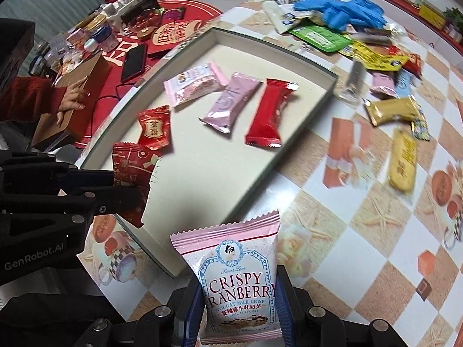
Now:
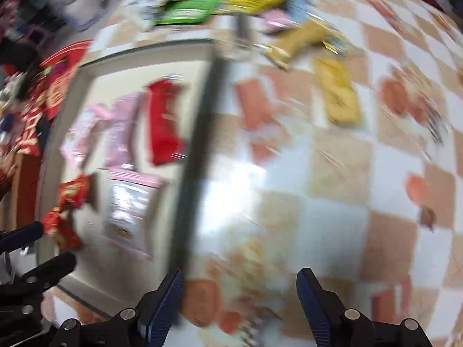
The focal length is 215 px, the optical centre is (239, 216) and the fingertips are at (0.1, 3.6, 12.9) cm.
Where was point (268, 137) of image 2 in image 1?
[342, 169]
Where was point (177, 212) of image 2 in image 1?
[250, 187]
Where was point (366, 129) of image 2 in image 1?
[410, 199]
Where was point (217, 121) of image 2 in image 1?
[311, 137]
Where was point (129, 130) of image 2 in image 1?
[238, 103]
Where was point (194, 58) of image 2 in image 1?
[317, 82]
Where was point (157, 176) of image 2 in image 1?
[246, 151]
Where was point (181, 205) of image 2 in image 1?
[255, 184]
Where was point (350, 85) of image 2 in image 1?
[414, 162]
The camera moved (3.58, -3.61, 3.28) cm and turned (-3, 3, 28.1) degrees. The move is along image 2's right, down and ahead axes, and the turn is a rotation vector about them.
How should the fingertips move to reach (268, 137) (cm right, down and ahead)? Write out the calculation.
Match in image 1: (342, 169)
Lens distortion: too large to triangulate
Depth ≈ 18.0 cm
Right of the camera ≈ 2.5 cm
Down from the camera ≈ -7.0 cm
From the fingertips = (right, down, depth) - fingertips = (2.5, -7.0, 18.0) - (0.1, 3.6, 12.9) = (2.4, -10.6, 5.1) cm
Between the fingers? no
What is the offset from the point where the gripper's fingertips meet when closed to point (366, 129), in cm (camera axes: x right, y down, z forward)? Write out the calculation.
Match in image 1: (410, 199)
Lens distortion: too large to triangulate
Depth ≈ 16.7 cm
Right of the camera ≈ 12.0 cm
Down from the camera ≈ -8.3 cm
From the fingertips = (right, down, depth) - fingertips = (12.0, -8.3, 16.7) - (0.1, 3.6, 12.9) = (11.9, -11.9, 3.8) cm
Between the fingers? no
